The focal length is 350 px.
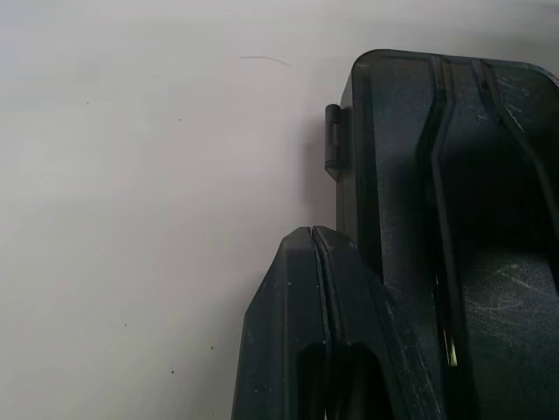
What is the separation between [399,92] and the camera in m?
0.11

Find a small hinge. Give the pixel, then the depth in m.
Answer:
[332,149], 0.109 m

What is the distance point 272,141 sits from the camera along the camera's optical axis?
0.12 metres

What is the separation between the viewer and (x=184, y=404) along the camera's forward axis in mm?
87

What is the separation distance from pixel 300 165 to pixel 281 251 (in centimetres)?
5.2

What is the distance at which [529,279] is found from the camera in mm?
84

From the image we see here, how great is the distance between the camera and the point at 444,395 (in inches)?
2.84

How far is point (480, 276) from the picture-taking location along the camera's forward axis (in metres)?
0.08

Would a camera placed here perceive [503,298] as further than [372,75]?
No

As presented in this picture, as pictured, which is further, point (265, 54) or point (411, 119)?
point (265, 54)

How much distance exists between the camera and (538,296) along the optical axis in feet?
0.27

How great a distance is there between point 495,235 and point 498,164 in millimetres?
25

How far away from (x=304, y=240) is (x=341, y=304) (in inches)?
0.78

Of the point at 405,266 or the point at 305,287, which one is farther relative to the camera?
the point at 405,266

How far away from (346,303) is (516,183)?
70 millimetres

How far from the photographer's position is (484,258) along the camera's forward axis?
86 millimetres

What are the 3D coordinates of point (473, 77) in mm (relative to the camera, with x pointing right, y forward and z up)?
(64, 114, 45)

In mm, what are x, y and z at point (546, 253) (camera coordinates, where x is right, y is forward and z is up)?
(68, 88, -10)
